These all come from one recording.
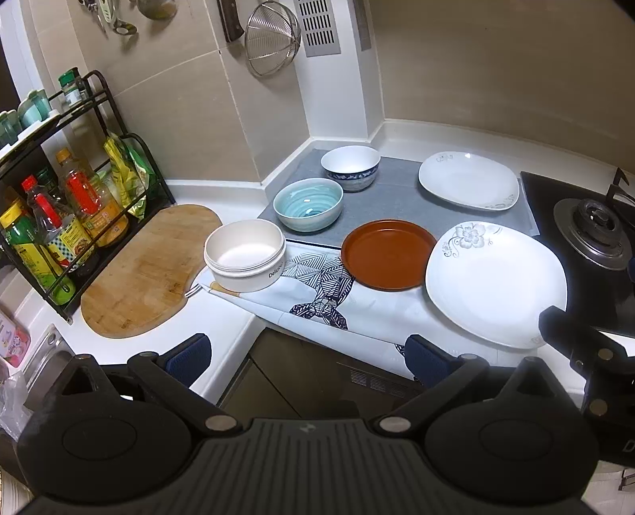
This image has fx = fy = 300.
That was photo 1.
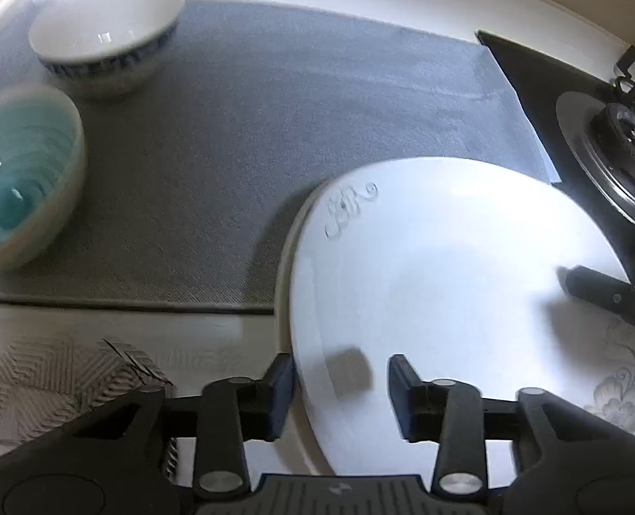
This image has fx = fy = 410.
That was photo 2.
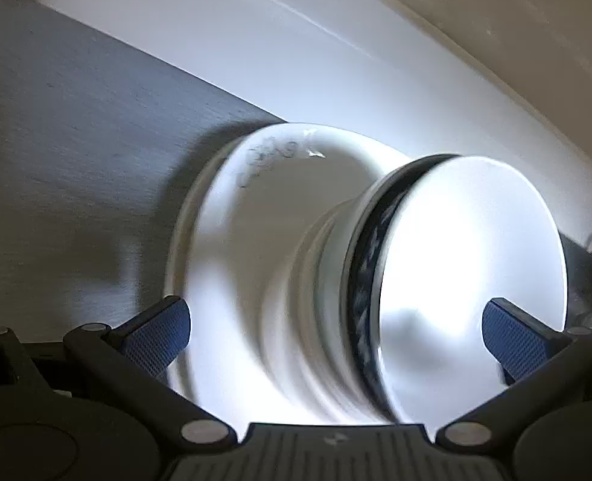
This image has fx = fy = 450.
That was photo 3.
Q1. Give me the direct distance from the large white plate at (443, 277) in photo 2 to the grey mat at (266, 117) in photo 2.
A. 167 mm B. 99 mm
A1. A.

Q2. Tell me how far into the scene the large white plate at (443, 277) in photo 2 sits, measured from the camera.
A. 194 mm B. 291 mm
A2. A.

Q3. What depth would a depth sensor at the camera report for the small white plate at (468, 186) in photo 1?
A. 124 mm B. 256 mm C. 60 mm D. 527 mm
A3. D.

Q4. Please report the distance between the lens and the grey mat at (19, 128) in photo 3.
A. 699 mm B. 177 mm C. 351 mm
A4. B.

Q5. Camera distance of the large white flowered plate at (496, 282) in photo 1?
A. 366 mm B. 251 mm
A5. A.

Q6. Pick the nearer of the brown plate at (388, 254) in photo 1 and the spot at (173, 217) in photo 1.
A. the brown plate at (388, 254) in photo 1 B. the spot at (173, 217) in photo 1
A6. A.

